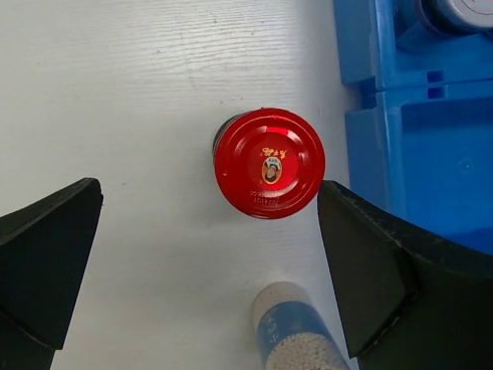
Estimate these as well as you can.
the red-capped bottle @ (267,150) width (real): 7 centimeters
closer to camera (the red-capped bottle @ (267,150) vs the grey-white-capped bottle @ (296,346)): The red-capped bottle
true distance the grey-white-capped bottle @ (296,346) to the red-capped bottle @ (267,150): 15 centimeters
